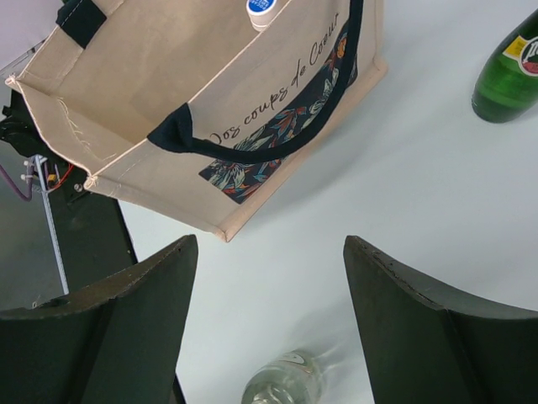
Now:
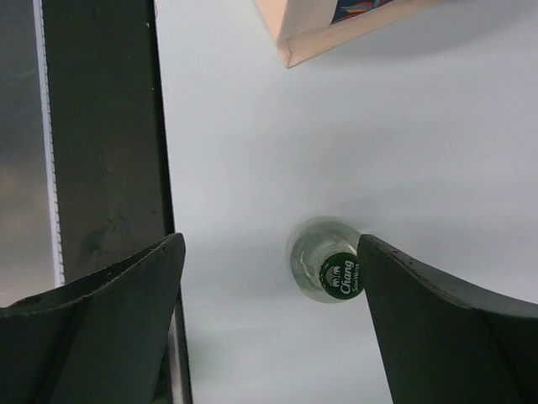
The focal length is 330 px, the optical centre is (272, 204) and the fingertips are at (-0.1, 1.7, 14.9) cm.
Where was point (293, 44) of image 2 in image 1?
[223, 225]
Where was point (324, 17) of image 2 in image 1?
[231, 206]
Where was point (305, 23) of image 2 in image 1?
[220, 215]
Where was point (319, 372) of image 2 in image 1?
out of view
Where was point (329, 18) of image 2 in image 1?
[236, 204]
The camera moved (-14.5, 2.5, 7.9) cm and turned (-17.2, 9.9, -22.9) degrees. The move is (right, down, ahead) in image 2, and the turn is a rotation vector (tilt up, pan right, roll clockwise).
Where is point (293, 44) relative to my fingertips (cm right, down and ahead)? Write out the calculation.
Match in image 1: (223, 225)
Lens distortion: small
Corrected for the turn = (223, 225) rotated by (17.2, -9.9, 22.9) degrees = (177, 91)
Disparity in x = 177 − 293 = -116 px
Pixels from centre = 177 − 272 = -95 px
Depth = (focal length × move right − pixels from centre × move ahead) / disparity = (330 × (-14.5) − (-95) × 7.9) / (-116) = (-4785 − (-750.5)) / (-116) = -4034.5 / (-116) = 34.8 cm
Right of the camera ≈ 2.2 cm
Down from the camera ≈ -17.0 cm
From the fingertips = (right, down, depth) − fingertips = (2.2, -17.0, 34.8) − (-0.1, 1.7, 14.9) = (2.3, -18.7, 19.9) cm
Between the fingers? no
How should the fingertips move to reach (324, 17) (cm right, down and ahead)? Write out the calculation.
Match in image 1: (231, 206)
Lens distortion: small
Corrected for the turn = (231, 206) rotated by (17.2, -9.9, 22.9) degrees = (192, 75)
Disparity in x = 192 − 324 = -132 px
Pixels from centre = 192 − 272 = -80 px
Depth = (focal length × move right − pixels from centre × move ahead) / disparity = (330 × (-14.5) − (-80) × 7.9) / (-132) = (-4785 − (-632)) / (-132) = -4153 / (-132) = 31.5 cm
Right of the camera ≈ 4.9 cm
Down from the camera ≈ -18.1 cm
From the fingertips = (right, down, depth) − fingertips = (4.9, -18.1, 31.5) − (-0.1, 1.7, 14.9) = (5.0, -19.8, 16.6) cm
Between the fingers? no
